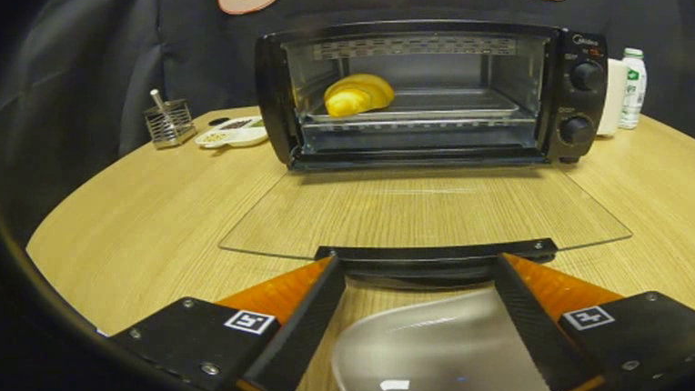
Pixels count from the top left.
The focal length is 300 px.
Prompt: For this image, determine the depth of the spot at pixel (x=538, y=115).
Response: ~23.6 cm

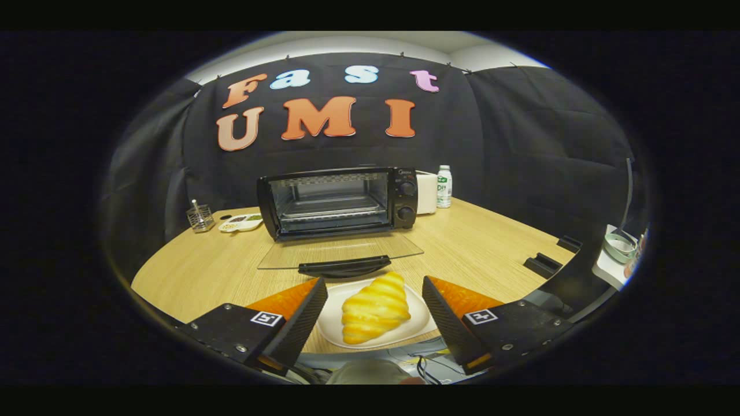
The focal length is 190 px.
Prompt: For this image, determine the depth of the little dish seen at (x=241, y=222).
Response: ~52.4 cm

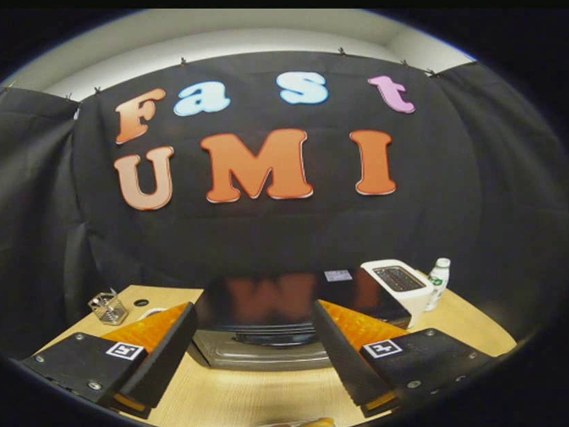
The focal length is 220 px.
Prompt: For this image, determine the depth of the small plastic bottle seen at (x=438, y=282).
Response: ~43.3 cm

